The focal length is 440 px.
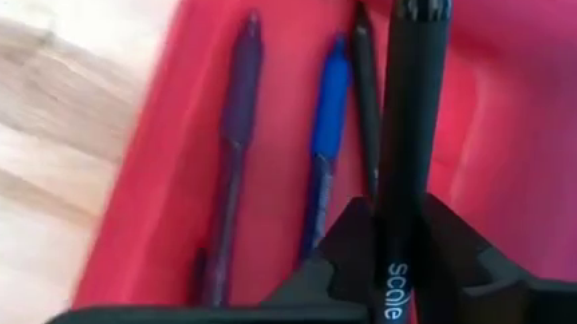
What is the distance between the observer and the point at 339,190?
0.589 ft

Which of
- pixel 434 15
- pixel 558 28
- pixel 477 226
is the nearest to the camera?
pixel 434 15

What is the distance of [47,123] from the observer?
156 mm

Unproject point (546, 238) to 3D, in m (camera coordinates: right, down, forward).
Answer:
(0.097, 0.029, 0.156)

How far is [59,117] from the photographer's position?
157 mm

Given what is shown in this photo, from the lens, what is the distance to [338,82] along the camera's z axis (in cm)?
17.0

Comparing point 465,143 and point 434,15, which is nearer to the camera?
point 434,15

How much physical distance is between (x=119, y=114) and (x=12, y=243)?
0.055 meters

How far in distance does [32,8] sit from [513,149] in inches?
7.47

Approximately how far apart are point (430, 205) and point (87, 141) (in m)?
0.123

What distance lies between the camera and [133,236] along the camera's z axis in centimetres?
16.5

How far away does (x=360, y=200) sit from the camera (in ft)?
0.315

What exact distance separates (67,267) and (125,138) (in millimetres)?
49

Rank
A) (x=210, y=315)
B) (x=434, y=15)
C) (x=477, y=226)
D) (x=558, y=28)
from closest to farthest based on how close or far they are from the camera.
(x=210, y=315)
(x=434, y=15)
(x=558, y=28)
(x=477, y=226)

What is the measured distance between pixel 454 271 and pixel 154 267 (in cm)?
13.0

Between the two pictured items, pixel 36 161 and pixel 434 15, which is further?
pixel 36 161

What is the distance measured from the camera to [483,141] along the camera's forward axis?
18.6cm

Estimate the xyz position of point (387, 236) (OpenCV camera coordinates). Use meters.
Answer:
(0.020, 0.015, 0.086)

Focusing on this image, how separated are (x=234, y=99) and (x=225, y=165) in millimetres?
25

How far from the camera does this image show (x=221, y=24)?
16.5 cm

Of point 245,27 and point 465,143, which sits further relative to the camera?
point 465,143

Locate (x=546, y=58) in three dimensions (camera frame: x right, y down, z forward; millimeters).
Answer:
(104, -41, 163)

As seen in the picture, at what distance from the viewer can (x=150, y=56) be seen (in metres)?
0.161
